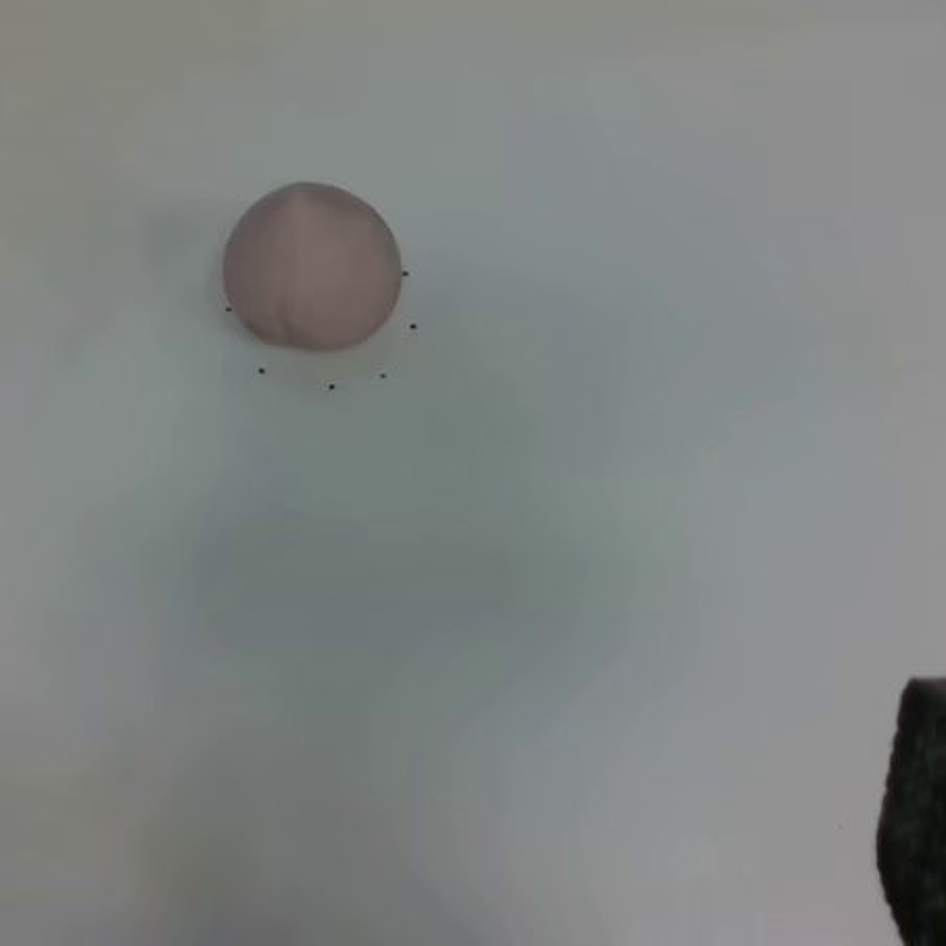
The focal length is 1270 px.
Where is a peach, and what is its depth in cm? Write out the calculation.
Position in the image: (308, 262)
Edge pixels: (223, 255), (399, 277)
Apparent size = sqrt((399 - 223)**2 + (277 - 255)**2) = 177 px
Physical size ~ 6.8 cm
Distance = focal length * physical size / apparent size = 1270 * 6.8 / 177 = 48.8 cm
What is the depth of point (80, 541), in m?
0.440
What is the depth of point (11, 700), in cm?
40.1
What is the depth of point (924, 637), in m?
0.430
